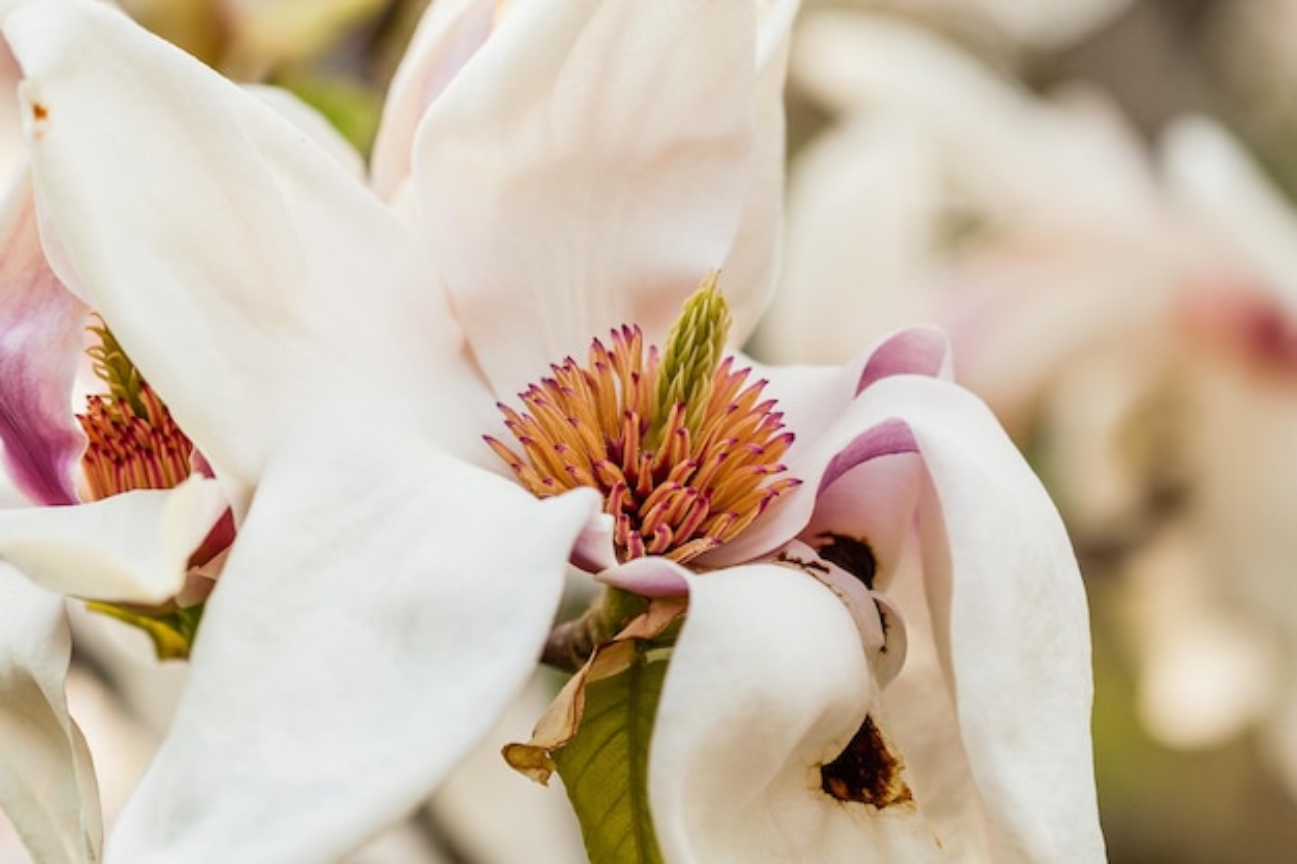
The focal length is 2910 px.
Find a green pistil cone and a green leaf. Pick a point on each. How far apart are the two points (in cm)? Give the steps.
Green pistil cone: at (693, 355), depth: about 22.3 cm
Green leaf: at (158, 626), depth: about 24.4 cm
Gap across the image: about 5.0 cm
Depth gap = 24.4 - 22.3 = 2.1 cm
Distance = sqrt(gap across the image^2 + depth gap^2) = sqrt(5.0^2 + 2.1^2) = 5.4 cm
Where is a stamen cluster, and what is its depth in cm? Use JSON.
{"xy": [649, 448], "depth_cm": 22.6}
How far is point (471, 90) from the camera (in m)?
0.22
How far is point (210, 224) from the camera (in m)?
0.21
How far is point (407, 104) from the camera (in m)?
0.24
